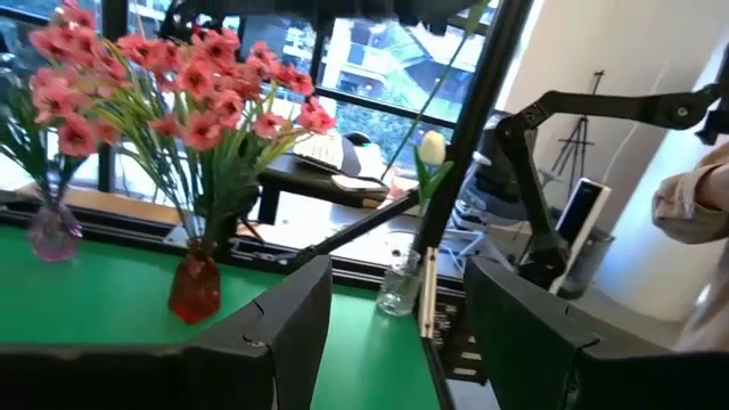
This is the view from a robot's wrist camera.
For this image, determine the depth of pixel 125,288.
0.521 m
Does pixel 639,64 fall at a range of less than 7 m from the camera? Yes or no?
yes
